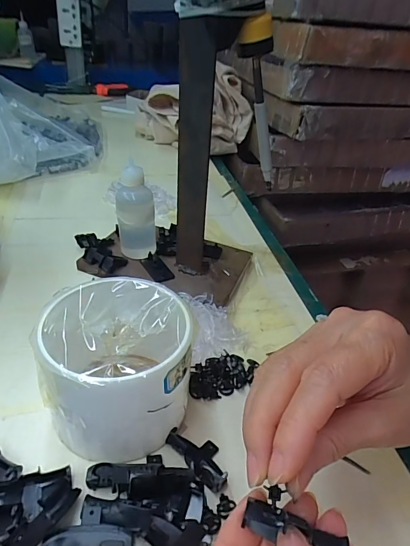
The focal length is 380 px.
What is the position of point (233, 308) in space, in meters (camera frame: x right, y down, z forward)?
(0.025, 0.031, 0.335)

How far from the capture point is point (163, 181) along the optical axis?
591 millimetres

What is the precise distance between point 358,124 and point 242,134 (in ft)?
0.625

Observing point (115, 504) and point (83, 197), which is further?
point (83, 197)

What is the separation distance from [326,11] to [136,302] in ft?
1.808

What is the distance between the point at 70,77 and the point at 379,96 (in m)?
0.803

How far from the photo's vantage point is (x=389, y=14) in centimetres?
56.9

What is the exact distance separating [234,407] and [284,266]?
18.9 cm

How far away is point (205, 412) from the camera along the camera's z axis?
255 mm

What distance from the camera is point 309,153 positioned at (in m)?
0.619

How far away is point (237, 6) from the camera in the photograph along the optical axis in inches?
9.67

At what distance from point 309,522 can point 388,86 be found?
0.623 metres

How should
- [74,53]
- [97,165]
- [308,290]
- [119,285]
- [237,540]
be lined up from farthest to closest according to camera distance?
[74,53] > [97,165] > [308,290] > [119,285] > [237,540]

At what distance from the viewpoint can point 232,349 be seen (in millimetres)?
302

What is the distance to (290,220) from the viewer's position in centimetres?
61.2

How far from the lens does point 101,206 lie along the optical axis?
1.619 ft

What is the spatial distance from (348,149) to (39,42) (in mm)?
977

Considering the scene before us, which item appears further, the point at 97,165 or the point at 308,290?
the point at 97,165

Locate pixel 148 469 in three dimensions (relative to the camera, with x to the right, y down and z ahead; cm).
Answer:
(-2.9, 10.3, 19.9)

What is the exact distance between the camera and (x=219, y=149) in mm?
663

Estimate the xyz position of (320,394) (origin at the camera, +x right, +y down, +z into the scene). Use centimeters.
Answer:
(4.6, 4.9, 15.3)

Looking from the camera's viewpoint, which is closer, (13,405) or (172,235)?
(13,405)

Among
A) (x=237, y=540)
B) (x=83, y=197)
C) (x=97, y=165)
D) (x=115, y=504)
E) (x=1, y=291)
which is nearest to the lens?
(x=237, y=540)
